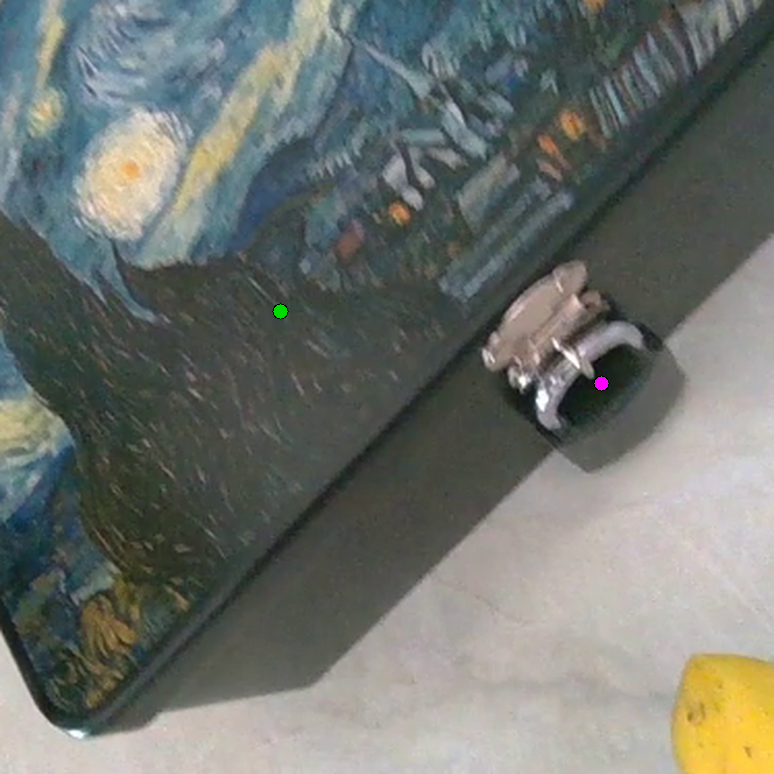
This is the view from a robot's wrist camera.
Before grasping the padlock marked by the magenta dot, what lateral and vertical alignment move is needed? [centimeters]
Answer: 5.0 centimetres to the right, 1.0 centimetres up.
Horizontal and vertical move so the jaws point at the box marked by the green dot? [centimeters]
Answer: 0.8 centimetres to the left, 1.9 centimetres up.
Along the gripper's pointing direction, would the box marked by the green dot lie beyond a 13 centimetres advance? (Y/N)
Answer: N.
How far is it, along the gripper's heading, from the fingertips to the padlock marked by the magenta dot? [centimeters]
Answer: 6.5 centimetres.
